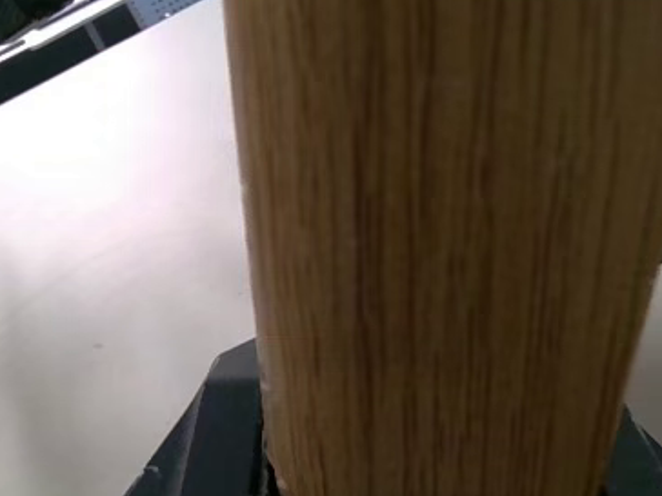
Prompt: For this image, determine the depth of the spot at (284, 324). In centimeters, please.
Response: Roughly 5.4 cm.

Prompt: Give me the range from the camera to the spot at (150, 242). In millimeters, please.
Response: Maybe 318 mm.

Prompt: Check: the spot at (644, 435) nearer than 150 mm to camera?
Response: Yes.

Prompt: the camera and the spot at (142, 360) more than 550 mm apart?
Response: No.

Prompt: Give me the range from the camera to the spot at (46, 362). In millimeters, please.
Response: 267 mm or so.

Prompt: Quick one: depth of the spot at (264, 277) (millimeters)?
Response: I'd estimate 54 mm.

